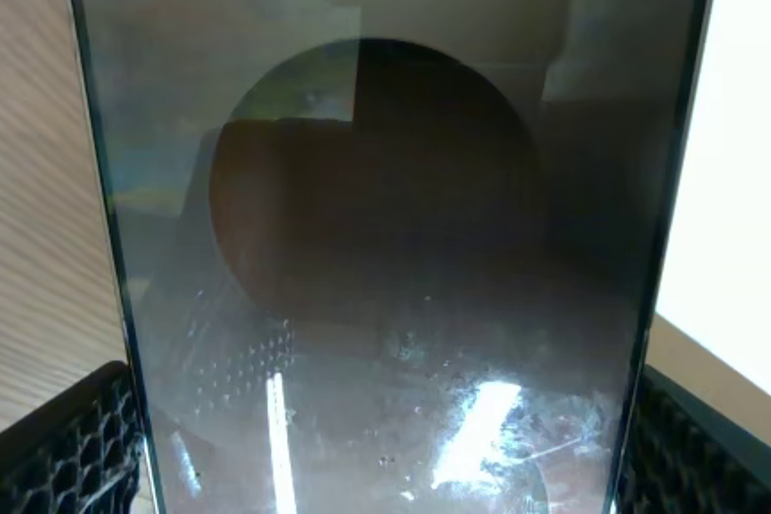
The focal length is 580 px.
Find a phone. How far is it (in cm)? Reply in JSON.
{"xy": [389, 47], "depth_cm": 7.9}
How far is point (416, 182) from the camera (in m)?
0.085
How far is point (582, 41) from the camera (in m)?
0.079
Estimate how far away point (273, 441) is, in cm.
9.9
